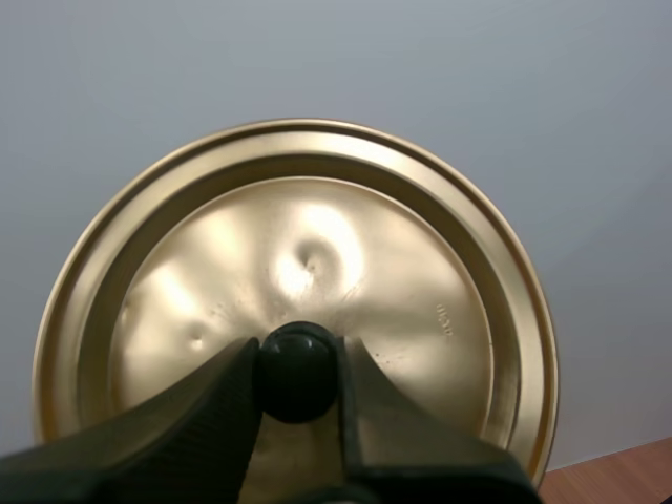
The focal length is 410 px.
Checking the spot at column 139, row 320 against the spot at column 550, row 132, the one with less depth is the spot at column 139, row 320.
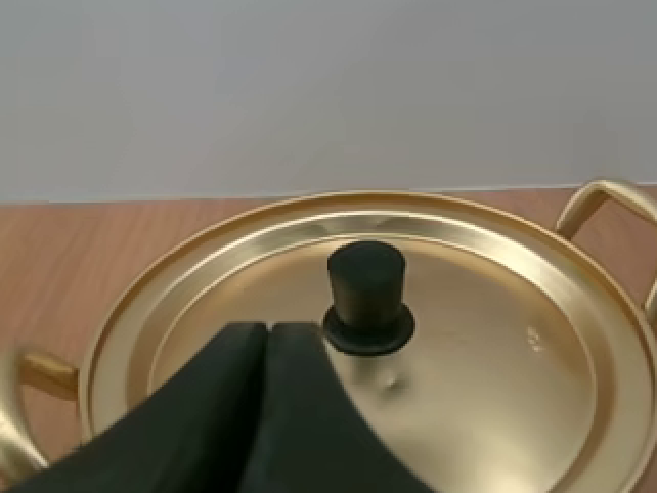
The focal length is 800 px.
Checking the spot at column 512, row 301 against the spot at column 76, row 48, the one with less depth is the spot at column 512, row 301.
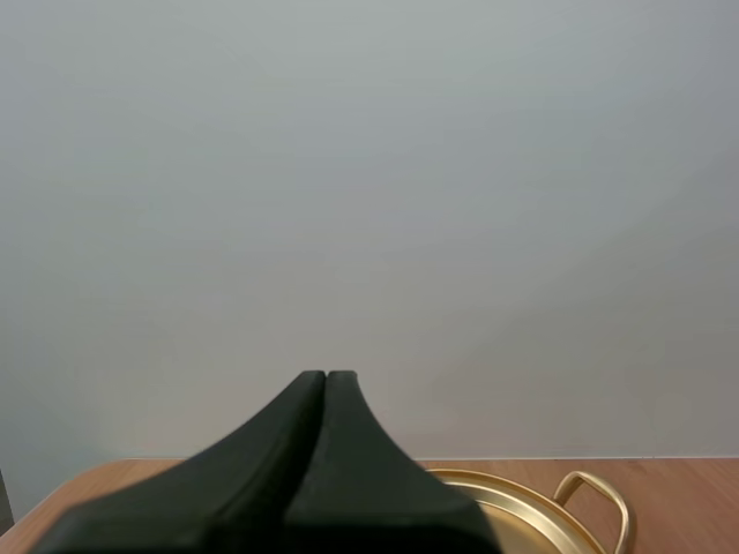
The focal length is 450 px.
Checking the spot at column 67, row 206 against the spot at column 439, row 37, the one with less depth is the spot at column 439, row 37.
